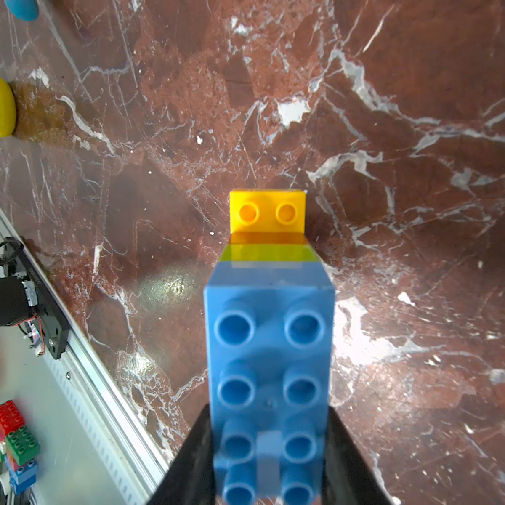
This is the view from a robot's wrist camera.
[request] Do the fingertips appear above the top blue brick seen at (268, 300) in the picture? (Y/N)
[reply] N
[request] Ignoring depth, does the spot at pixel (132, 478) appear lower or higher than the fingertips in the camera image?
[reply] lower
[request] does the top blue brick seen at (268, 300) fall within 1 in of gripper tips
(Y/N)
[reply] N
